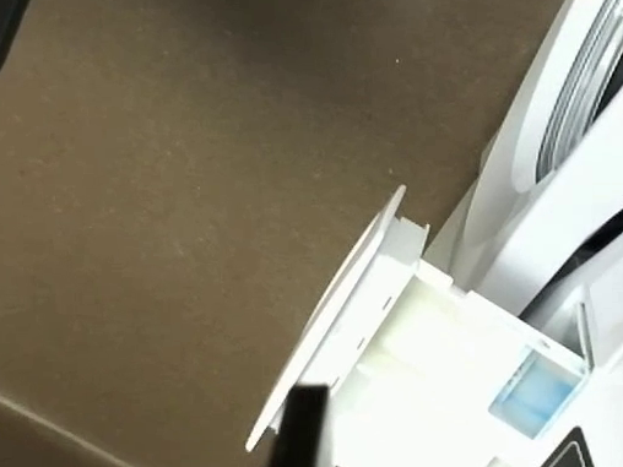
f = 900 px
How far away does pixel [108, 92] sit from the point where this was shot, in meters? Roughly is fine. 1.26 meters
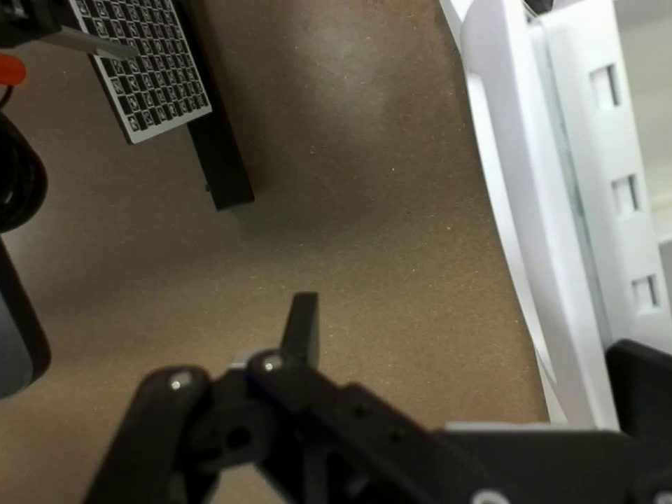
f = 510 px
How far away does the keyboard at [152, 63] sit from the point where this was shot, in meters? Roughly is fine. 0.64 meters
